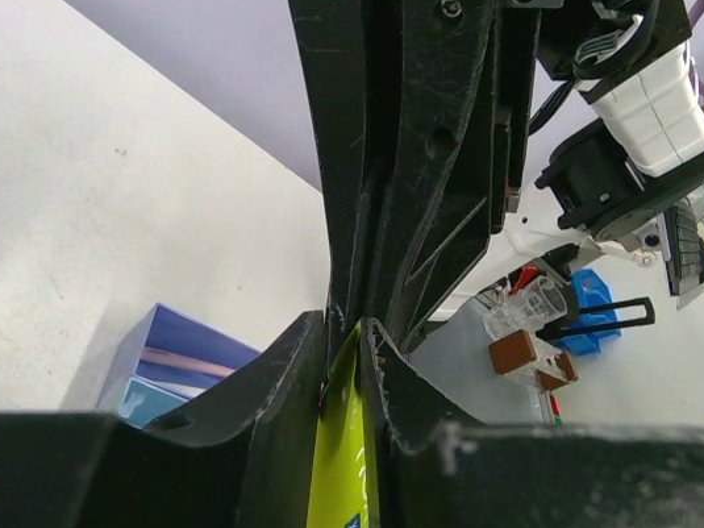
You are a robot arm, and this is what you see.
- pixel (674,416) compared to pixel (550,71), nearer: Pixel (550,71)
- Distance (pixel (550,71), pixel (409,317)): 147 millimeters
- viewer distance to pixel (409,317): 177 millimeters
